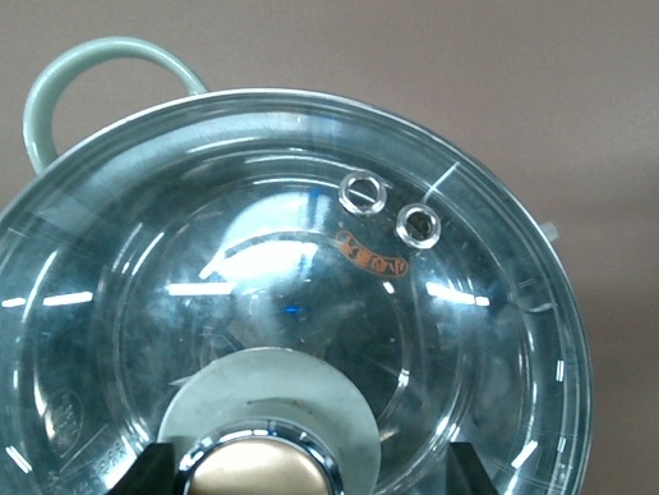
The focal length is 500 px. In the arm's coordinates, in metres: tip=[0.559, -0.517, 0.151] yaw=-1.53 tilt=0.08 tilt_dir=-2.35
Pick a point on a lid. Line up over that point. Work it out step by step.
Lid: at (220, 225)
Going straight down, the gripper lands at: (311, 456)
Error right in the picture ~ -0.035 m
Error up in the picture ~ 0.074 m
Picture right, in the arm's axes = (cos(yaw), sin(yaw)) = (cos(-1.53), sin(-1.53)) = (0.041, -0.999)
Picture up, in the arm's axes = (-sin(yaw), cos(yaw)) = (0.999, 0.041)
Move = error right * picture right + error up * picture up = -0.035 * (0.041, -0.999) + 0.074 * (0.999, 0.041) = (0.072, 0.038) m
New position = tip + move = (0.559, -0.517) + (0.072, 0.038) = (0.631, -0.479) m
Distance to move = sqrt(0.072**2 + 0.038**2) = 0.081 m
Lined up before moving (within 0.02 m)? 0.081 >= 0.02, so no
